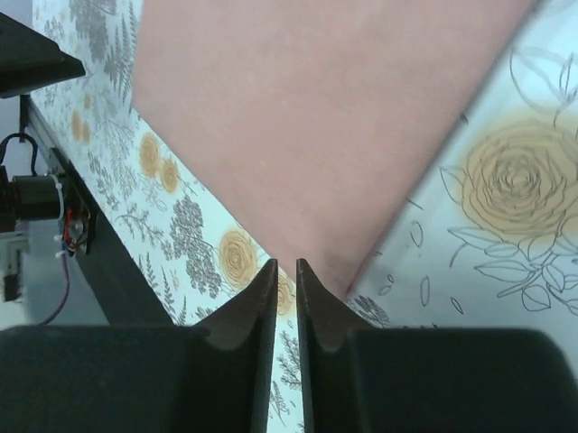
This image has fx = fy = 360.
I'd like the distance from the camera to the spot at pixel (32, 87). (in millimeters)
304
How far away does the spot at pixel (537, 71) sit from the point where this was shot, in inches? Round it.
5
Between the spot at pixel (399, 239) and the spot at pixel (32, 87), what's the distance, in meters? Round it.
0.33
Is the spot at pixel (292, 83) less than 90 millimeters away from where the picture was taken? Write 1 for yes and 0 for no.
0
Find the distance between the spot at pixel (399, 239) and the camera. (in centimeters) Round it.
16
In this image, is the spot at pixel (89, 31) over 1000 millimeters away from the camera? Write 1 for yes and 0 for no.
0
